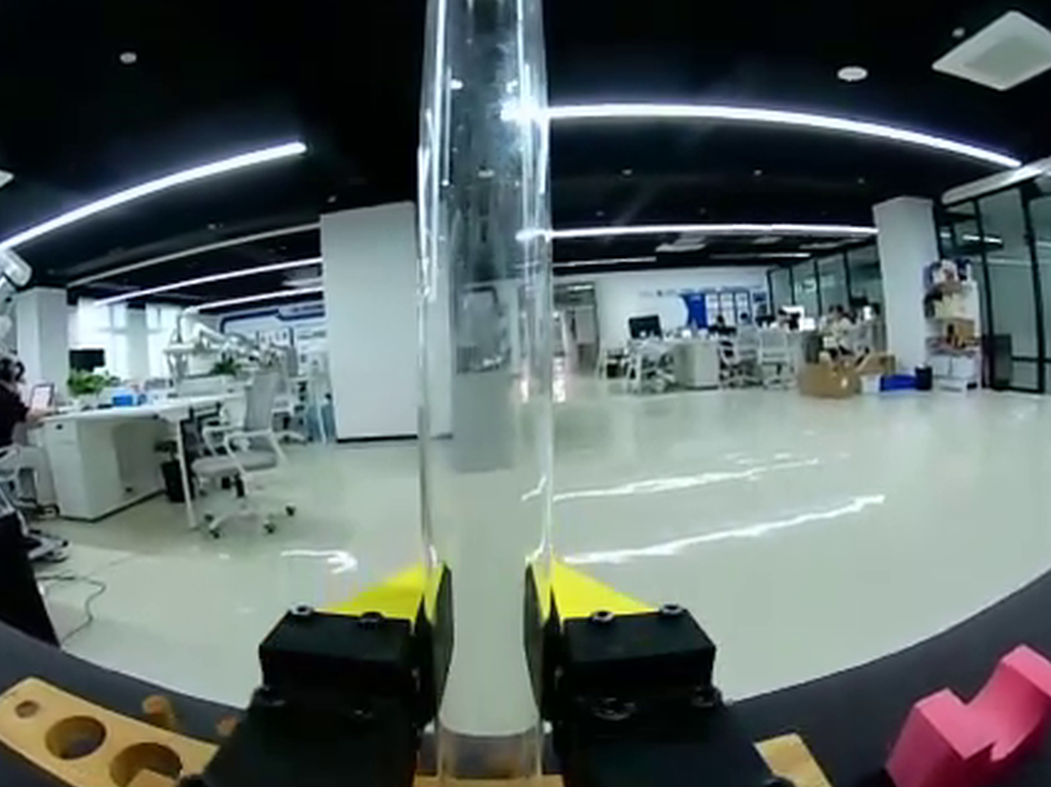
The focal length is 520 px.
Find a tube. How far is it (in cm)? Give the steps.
Pixel: (482, 87)
Opposite edges: (423, 397), (551, 397)
Apparent size = 551 - 423 = 128 px
Real size ≈ 2.1 cm
Depth = focal length · real size / apparent size = 520 · 2.1 / 128 = 8.5 cm
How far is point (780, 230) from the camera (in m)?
5.14
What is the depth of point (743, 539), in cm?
214.4
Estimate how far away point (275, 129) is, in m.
3.05
